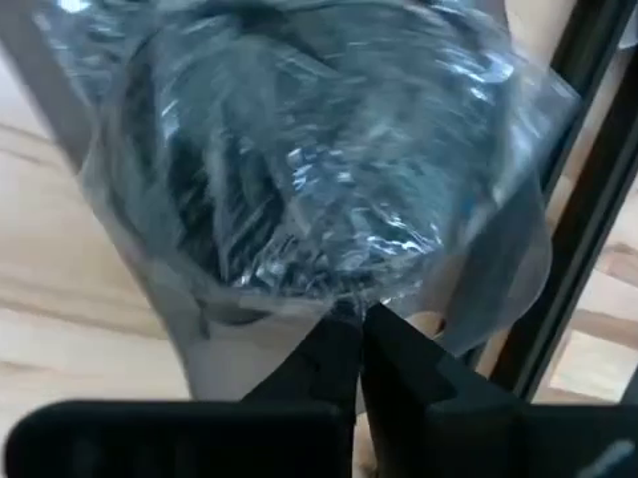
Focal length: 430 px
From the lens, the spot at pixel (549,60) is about 0.243 m away.
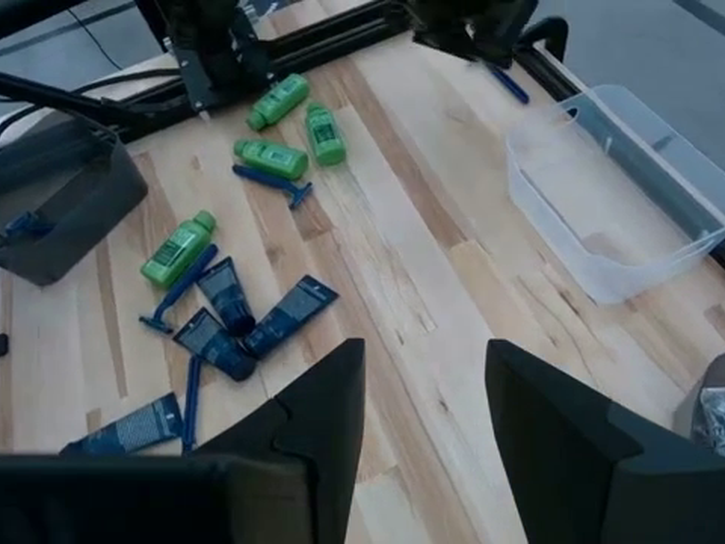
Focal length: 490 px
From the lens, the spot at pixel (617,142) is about 0.530 m away.
